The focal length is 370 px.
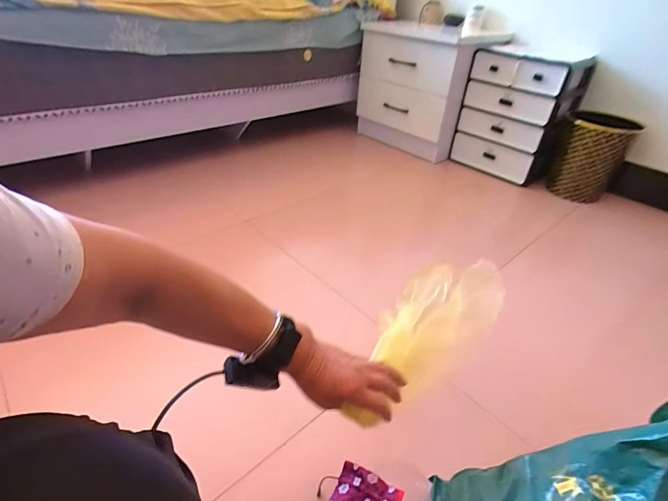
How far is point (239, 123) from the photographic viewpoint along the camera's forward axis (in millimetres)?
1386

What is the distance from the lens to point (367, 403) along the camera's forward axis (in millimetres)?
448

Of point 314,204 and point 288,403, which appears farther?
point 314,204

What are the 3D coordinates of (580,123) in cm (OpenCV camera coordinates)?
(76.4, -39.3, 115.0)

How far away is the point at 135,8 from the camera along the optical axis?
0.995 metres

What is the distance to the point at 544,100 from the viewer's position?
1.189 meters

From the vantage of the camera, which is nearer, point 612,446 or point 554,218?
point 612,446

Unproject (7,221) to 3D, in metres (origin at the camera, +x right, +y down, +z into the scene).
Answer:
(-0.177, -0.016, 0.201)

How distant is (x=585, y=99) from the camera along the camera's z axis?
1.262 meters

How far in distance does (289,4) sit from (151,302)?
3.919 ft

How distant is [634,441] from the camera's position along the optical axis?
37.0 centimetres

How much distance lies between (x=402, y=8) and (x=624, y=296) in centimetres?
144.9

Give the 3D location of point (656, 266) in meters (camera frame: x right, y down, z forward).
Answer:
(1.041, 0.052, 1.201)

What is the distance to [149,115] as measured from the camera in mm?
1165

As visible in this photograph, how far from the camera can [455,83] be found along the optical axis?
4.273ft

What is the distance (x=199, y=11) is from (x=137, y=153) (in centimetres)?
49.4

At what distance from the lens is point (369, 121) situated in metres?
1.621

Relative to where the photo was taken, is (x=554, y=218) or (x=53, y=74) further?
(x=554, y=218)

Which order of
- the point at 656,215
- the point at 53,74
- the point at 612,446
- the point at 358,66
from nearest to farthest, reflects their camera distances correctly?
the point at 612,446
the point at 53,74
the point at 656,215
the point at 358,66

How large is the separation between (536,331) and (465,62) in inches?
37.42

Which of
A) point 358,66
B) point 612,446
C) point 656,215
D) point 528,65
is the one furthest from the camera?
point 358,66

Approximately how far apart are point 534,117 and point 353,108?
2.448ft

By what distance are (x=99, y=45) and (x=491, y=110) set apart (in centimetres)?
122.4
